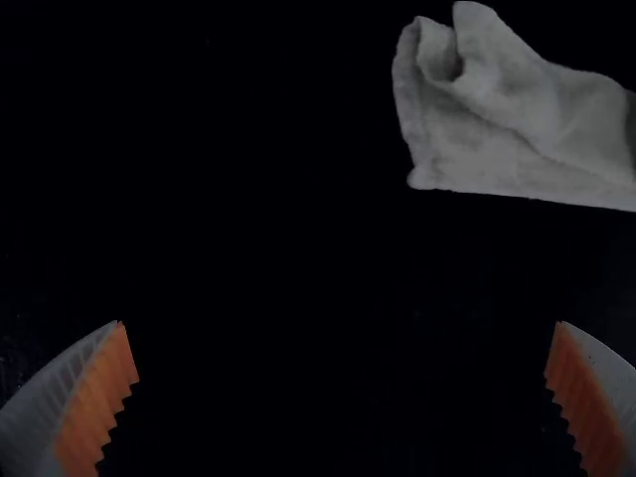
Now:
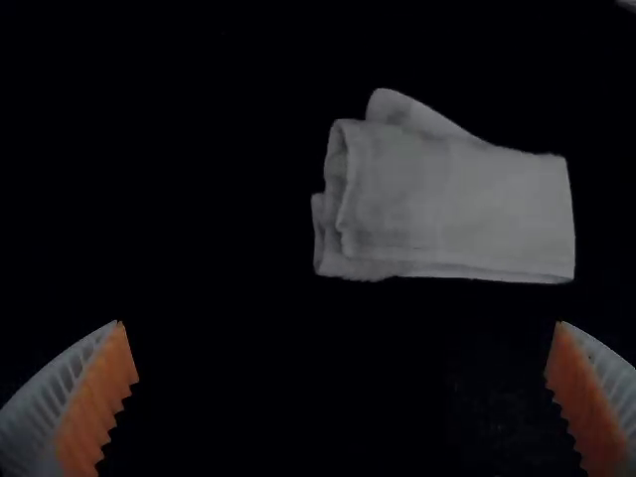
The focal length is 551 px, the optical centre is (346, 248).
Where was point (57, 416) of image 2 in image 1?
on the gripper
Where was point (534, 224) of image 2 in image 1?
[600, 142]
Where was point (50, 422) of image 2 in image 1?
on the gripper
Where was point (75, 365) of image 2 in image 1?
on the gripper
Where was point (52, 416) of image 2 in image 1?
on the gripper
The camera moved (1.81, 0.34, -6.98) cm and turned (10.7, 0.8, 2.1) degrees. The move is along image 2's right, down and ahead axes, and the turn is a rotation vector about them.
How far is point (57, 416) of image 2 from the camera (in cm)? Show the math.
In image 1: it moves with the camera, so can't triangulate
Depth by eye: about 8.8 cm
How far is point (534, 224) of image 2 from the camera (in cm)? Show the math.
In image 1: (600, 142)
Lens distortion: too large to triangulate
Depth by eye: about 40.7 cm
